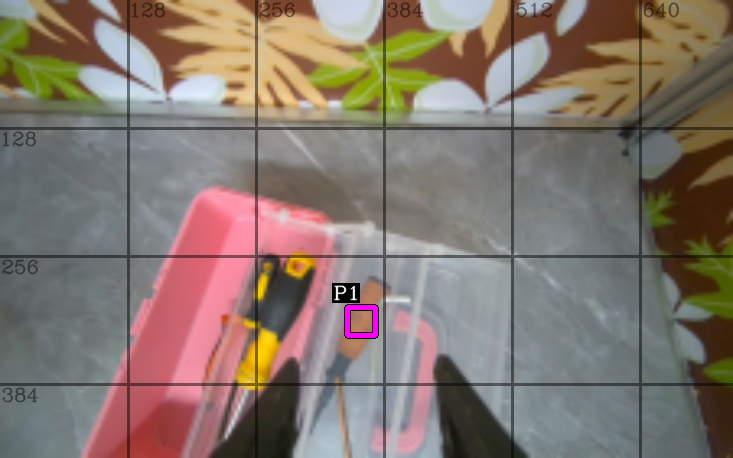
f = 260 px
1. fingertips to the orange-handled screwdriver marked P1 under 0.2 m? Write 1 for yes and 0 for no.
1
